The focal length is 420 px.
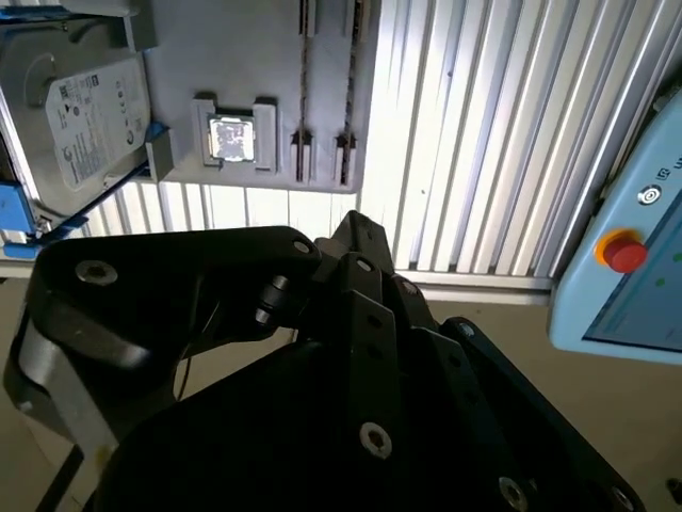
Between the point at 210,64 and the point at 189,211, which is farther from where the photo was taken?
the point at 189,211

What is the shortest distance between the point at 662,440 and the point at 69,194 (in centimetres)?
184.6

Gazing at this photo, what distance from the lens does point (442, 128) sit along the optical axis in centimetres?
34.4

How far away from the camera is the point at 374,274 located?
0.395 ft

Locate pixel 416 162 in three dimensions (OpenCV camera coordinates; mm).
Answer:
(65, -79, 361)

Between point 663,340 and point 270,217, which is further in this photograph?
point 663,340

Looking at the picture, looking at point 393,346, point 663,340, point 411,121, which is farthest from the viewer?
point 663,340

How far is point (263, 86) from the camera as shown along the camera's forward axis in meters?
0.32

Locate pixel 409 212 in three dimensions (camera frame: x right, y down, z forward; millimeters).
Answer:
(64, -39, 387)

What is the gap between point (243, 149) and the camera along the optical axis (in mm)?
336

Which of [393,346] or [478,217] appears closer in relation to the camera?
[393,346]

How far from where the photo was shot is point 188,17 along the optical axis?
0.30 meters

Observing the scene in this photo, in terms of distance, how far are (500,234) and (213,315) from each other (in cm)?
35.6

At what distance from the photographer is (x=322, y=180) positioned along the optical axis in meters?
0.36

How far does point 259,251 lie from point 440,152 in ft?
0.94

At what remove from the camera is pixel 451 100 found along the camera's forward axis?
1.090 feet

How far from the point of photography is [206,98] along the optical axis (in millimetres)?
323

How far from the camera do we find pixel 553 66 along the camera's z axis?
0.32m

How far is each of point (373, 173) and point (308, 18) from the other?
13.1 cm

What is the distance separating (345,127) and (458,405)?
0.29m

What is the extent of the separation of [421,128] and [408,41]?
0.219 ft

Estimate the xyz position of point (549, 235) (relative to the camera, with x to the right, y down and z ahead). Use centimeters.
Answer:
(19.9, -1.9, 39.8)

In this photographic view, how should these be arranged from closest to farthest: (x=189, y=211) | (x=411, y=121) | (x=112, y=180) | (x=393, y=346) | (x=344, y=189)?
1. (x=393, y=346)
2. (x=112, y=180)
3. (x=411, y=121)
4. (x=344, y=189)
5. (x=189, y=211)
